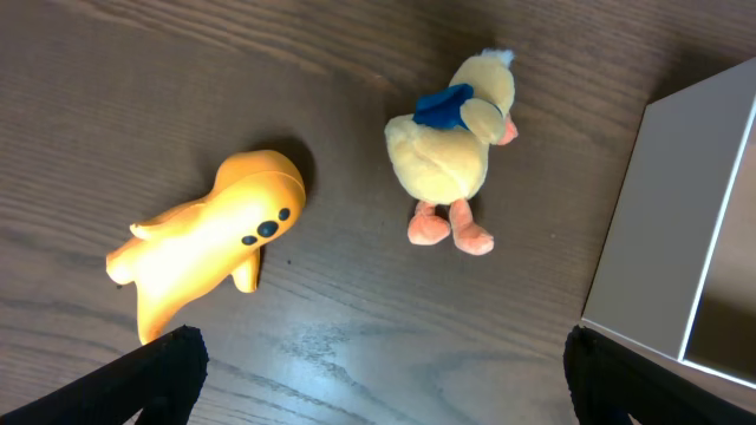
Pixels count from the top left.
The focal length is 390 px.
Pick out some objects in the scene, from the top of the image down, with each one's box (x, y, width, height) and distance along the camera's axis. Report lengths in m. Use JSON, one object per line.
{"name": "yellow plush duck", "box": [385, 50, 132, 205], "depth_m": 0.249}
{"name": "white box", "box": [584, 59, 172, 329], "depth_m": 0.231}
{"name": "orange ghost toy", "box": [106, 151, 200, 193], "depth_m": 0.242}

